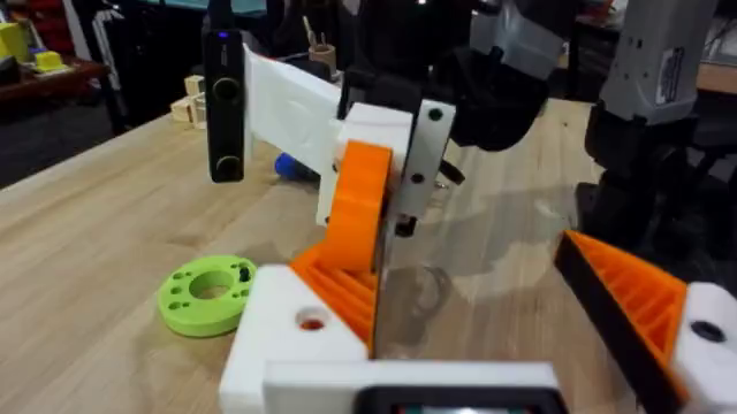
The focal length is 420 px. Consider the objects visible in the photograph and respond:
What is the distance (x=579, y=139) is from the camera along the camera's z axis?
70.8cm

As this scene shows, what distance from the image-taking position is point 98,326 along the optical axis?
356mm

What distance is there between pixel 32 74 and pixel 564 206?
1.550 meters

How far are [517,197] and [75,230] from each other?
53.0 centimetres

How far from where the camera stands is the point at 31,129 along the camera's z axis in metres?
2.721

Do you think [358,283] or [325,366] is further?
[358,283]

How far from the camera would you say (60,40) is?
121.41 inches

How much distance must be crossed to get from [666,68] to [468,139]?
0.606ft

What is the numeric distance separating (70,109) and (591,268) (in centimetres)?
368.8

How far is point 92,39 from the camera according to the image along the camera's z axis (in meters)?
2.076

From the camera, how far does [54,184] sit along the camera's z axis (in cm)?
55.3

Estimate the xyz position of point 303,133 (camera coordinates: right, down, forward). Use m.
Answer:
(-0.041, -0.051, 0.276)

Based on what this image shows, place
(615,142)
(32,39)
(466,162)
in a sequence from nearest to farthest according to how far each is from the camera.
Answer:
(615,142) → (466,162) → (32,39)

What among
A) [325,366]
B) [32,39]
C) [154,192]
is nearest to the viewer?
[325,366]

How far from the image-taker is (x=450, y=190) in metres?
0.558

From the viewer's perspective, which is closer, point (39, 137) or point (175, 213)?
point (175, 213)

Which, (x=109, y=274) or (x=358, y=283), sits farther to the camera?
(x=109, y=274)

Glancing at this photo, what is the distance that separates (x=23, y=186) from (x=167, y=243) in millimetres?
258

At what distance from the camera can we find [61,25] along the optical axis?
3.068 m

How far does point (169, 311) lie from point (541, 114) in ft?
2.392

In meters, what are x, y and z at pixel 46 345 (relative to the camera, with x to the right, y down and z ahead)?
(-0.257, 0.109, 0.339)

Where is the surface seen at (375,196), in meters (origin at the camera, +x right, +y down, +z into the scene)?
(0.004, -0.006, 0.160)

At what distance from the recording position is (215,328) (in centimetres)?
34.1
